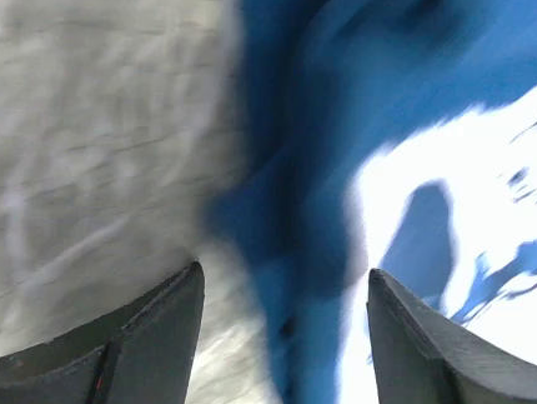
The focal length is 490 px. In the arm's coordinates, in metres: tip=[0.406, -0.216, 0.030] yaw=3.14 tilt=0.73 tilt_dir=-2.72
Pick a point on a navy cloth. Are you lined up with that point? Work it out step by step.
Navy cloth: at (387, 23)
Spot straight below the gripper: (256, 255)
Offset right in the image ≈ 0.035 m
Offset up in the image ≈ 0.070 m
Image right, in the arm's axes = (cos(yaw), sin(yaw)) = (cos(3.14), sin(3.14)) = (-1.000, 0.002)
Image up, in the arm's axes = (-sin(yaw), cos(yaw)) = (-0.002, -1.000)
Move = offset right × image right + offset up × image up = 0.035 × (-1.000, 0.002) + 0.070 × (-0.002, -1.000) = (-0.035, -0.070) m
Goal = tip + move = (0.406, -0.216) + (-0.035, -0.070) = (0.371, -0.286) m
Distance to move = √((-0.035)² + (-0.070)²) = 0.078 m
Lined up (within 0.02 m)? 0.078 ≥ 0.02, so no
